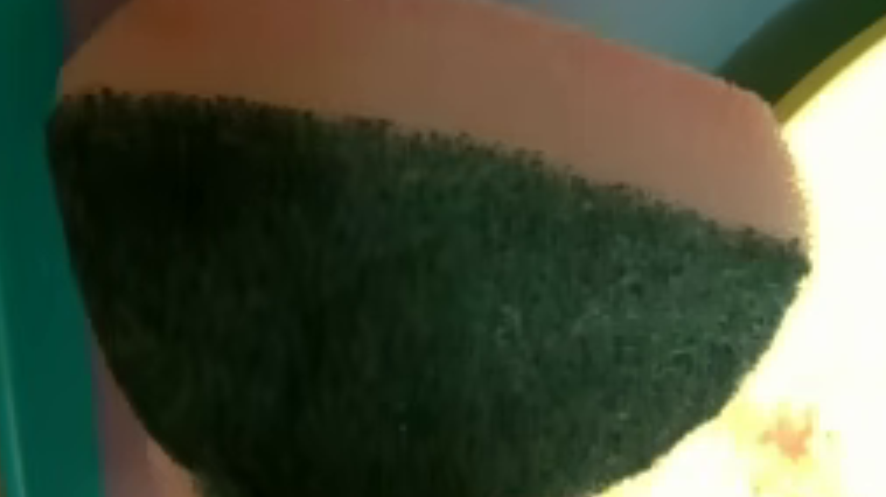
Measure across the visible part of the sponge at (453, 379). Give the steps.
Real size ~ 4.7 cm
Edges: (117, 379), (740, 379)
Size in the image = 740 - 117 = 623 px
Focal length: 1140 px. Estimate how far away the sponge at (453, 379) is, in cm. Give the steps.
Distance = focal length * real size / size in the image = 1140 * 4.7 / 623 = 8.6 cm
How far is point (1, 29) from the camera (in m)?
0.16
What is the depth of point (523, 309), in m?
0.08
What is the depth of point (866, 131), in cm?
17.8
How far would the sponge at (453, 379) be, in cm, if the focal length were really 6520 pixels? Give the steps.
Distance = focal length * real size / size in the image = 6520 * 4.7 / 623 = 49.2 cm
